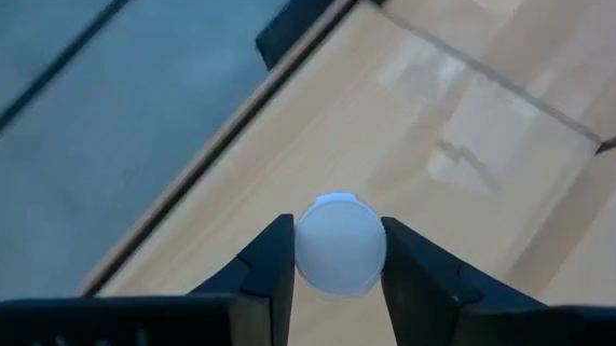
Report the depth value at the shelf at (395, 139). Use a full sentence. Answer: From the lens, the shelf at (395, 139) is about 0.241 meters away.
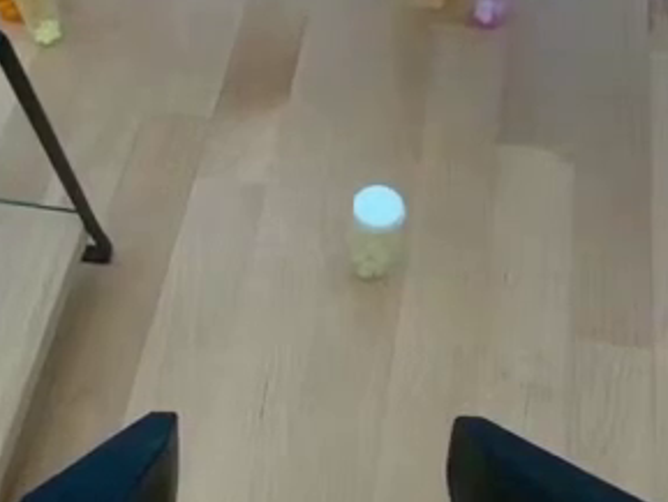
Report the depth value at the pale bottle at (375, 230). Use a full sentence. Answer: From the lens, the pale bottle at (375, 230) is about 0.400 meters away.
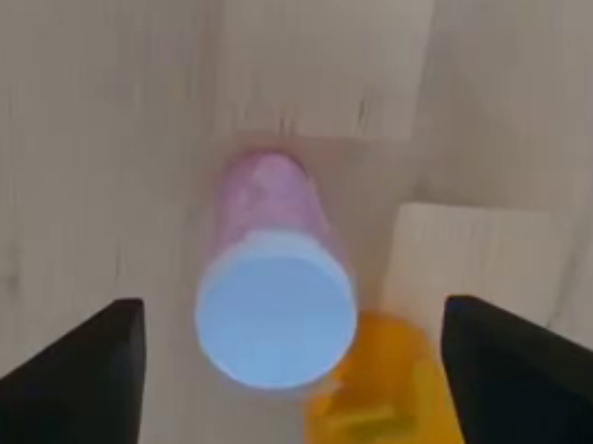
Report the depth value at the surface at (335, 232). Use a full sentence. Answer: From the lens, the surface at (335, 232) is about 0.177 meters away.
